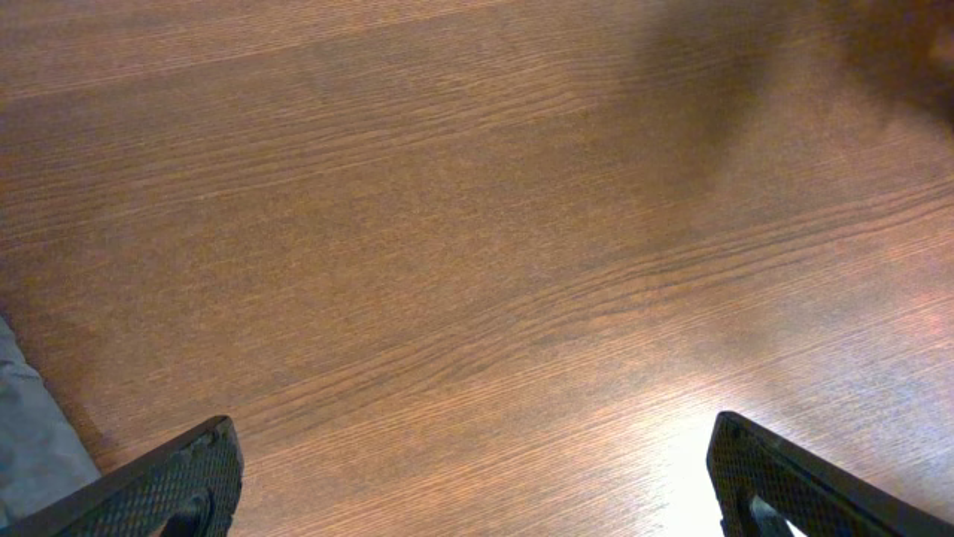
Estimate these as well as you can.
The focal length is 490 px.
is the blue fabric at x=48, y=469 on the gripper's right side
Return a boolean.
False
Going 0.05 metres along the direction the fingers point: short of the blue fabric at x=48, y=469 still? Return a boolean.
True
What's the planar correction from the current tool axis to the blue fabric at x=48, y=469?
Left 0.253 metres / down 0.158 metres
